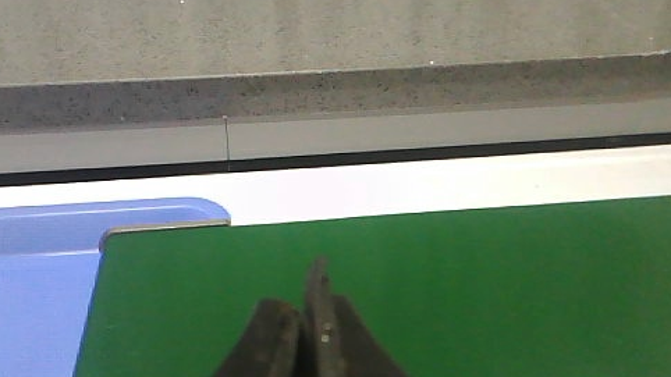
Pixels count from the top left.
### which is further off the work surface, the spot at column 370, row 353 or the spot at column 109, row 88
spot at column 370, row 353

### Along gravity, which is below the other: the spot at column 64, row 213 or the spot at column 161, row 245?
spot at column 64, row 213

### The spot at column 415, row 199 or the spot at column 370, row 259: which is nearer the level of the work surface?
spot at column 415, row 199

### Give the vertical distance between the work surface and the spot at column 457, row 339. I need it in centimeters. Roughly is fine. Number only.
7

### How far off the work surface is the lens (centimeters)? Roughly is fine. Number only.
33

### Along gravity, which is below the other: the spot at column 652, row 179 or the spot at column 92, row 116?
spot at column 652, row 179

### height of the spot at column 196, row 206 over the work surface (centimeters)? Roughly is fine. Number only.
3

